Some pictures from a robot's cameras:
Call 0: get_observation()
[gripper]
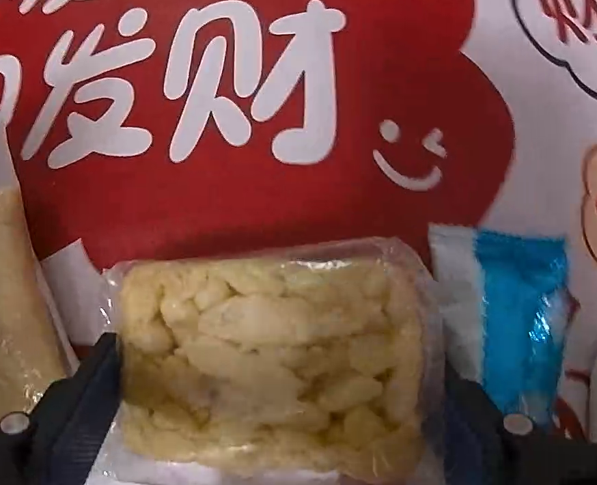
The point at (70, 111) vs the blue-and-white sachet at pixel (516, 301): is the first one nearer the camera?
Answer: no
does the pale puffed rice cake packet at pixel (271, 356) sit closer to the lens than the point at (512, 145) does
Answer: yes
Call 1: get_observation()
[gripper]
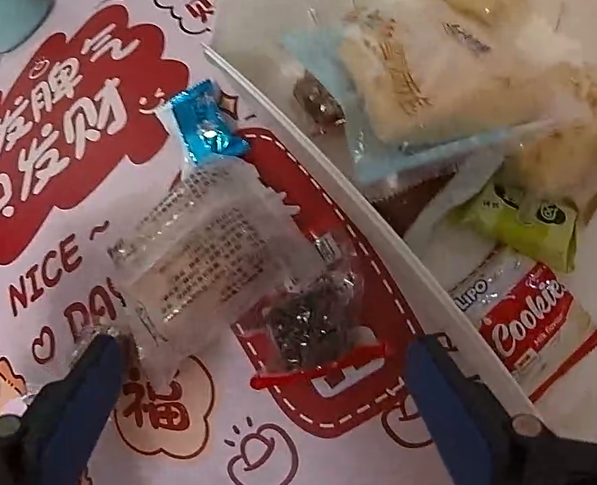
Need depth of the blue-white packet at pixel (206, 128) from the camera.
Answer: 0.27 m
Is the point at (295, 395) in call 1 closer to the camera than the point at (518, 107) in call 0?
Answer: no
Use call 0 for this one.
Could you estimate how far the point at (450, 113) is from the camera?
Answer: 0.13 m
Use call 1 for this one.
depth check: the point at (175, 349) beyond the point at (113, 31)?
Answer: no
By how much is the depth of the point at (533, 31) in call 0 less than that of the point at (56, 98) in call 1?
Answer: 0.22 m
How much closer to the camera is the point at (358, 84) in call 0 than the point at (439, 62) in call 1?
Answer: 0.05 m
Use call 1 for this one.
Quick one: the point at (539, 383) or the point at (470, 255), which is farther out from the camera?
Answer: the point at (470, 255)
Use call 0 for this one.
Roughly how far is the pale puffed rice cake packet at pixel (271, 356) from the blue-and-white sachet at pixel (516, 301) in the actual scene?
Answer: 0.07 m
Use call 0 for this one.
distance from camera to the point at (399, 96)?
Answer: 0.14 m
